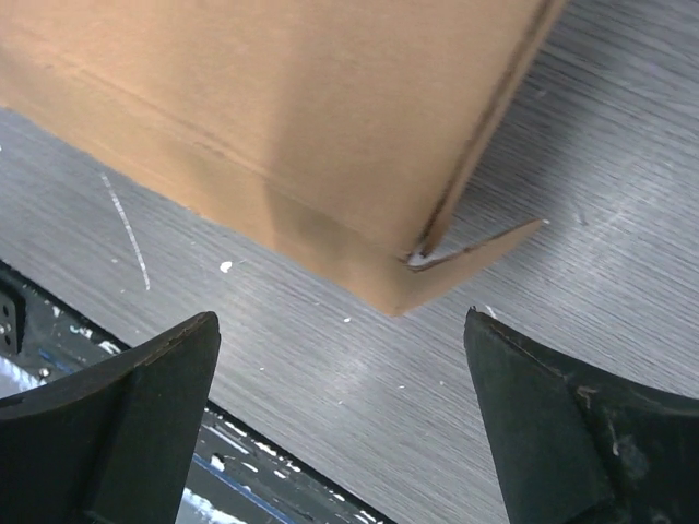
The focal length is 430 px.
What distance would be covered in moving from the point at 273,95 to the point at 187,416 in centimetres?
9.6

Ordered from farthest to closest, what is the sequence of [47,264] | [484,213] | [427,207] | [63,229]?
[47,264], [63,229], [484,213], [427,207]

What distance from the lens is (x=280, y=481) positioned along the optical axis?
1.043ft

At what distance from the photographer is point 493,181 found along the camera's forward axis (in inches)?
7.10

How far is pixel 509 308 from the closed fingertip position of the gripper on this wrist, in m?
0.094

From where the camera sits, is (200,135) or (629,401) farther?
(200,135)

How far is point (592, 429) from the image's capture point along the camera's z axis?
0.237 feet

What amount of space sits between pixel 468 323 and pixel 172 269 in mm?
197

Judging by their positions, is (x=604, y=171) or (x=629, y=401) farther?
(x=604, y=171)

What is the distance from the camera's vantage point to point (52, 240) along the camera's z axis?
30.5 cm

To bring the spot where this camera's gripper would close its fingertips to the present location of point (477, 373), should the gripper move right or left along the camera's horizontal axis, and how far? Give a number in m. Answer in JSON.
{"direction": "right", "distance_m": 0.045}

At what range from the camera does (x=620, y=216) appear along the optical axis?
168 millimetres

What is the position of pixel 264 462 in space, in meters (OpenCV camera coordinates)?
(-0.058, 0.145, 0.317)

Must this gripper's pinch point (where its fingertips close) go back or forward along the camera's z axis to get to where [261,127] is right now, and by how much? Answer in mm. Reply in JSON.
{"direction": "back", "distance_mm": 19}

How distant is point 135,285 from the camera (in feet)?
0.952

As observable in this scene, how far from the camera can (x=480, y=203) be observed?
7.32 inches

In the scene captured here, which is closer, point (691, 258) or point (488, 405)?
point (488, 405)

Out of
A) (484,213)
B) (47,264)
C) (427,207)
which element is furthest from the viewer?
(47,264)

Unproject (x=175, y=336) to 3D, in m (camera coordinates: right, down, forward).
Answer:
(-0.046, 0.019, 0.117)

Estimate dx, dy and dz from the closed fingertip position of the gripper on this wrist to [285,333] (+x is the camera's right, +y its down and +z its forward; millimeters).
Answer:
(-33, 22, 108)

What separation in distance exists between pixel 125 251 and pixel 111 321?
0.068m

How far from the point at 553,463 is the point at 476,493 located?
196 mm

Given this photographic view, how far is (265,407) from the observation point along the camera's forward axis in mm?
292

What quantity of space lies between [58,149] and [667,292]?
0.335 meters

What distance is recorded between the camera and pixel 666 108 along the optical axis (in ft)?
0.490

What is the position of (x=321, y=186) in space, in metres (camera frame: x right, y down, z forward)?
(-0.007, -0.025, 0.130)
